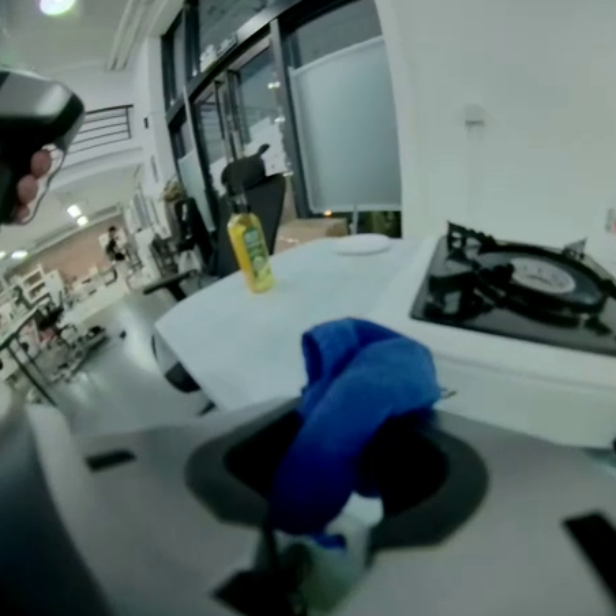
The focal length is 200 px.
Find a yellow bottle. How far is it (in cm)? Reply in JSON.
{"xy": [244, 228], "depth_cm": 32.5}
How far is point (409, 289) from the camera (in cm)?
15.7
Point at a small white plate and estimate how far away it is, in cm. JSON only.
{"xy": [363, 244], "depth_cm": 54.6}
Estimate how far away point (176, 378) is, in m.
0.489
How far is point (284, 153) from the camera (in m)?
1.607
